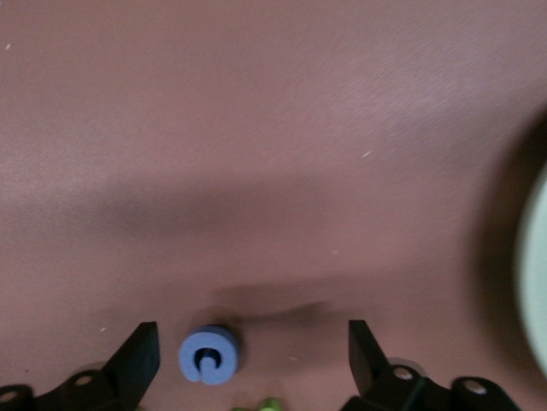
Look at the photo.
In the end effector's own frame, reaching the mint green plate at (532,235) takes a move of 120 mm right, 50 mm up and 20 mm back.
